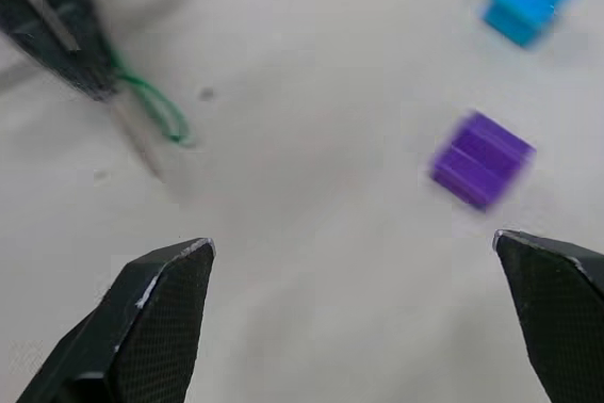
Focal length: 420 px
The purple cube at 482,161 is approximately 1 inch in width.
